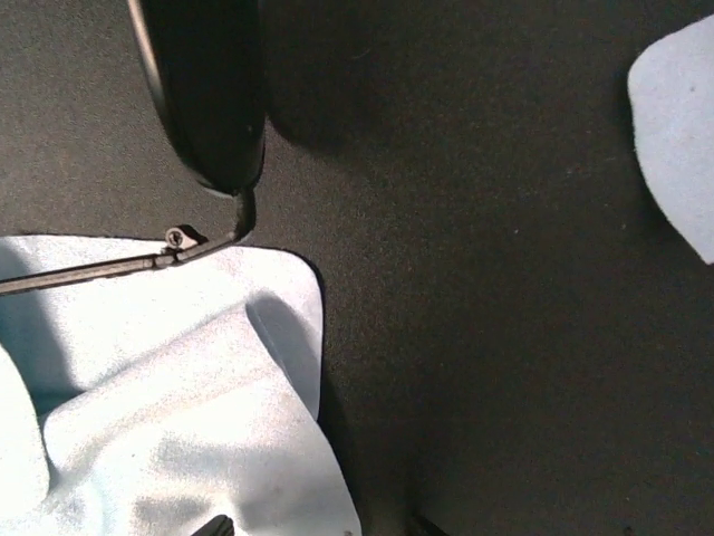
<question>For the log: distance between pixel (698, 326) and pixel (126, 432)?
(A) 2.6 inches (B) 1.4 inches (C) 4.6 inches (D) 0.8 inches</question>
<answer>C</answer>
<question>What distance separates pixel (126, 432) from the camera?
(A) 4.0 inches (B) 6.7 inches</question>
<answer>A</answer>
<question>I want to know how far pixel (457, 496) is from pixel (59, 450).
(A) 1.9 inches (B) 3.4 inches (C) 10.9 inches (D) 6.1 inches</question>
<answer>B</answer>
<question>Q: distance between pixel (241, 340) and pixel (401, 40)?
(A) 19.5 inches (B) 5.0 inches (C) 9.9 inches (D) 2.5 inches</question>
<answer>D</answer>
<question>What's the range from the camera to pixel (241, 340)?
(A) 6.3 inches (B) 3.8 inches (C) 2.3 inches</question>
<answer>B</answer>
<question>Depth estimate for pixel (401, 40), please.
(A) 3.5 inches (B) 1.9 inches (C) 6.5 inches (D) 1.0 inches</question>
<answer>A</answer>
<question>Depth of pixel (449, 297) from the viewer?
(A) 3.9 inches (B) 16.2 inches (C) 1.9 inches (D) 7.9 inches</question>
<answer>A</answer>
